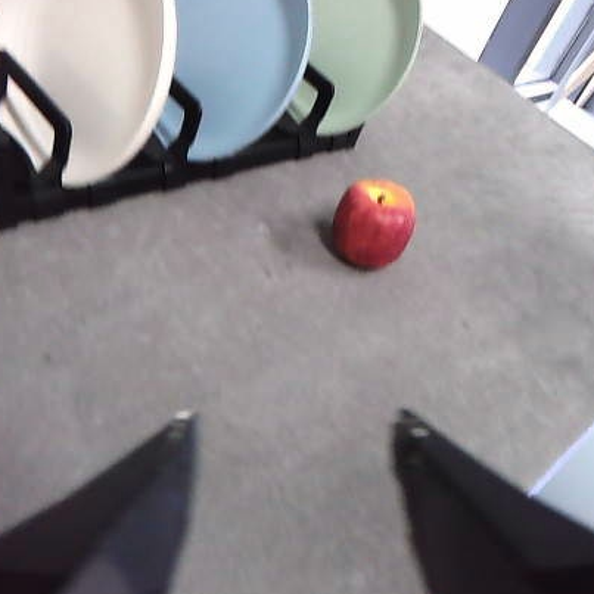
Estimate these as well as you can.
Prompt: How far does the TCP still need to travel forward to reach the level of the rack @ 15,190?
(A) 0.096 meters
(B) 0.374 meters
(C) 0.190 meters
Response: B

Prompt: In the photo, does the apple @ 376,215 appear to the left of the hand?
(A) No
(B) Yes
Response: A

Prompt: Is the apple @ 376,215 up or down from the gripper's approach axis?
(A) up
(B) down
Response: B

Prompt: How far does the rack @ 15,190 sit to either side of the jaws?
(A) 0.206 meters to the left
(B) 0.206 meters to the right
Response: A

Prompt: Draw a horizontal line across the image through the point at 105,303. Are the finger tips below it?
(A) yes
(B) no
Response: A

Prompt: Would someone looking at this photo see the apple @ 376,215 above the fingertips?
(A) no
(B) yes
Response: B

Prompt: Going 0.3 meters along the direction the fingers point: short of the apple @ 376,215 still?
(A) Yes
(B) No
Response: A

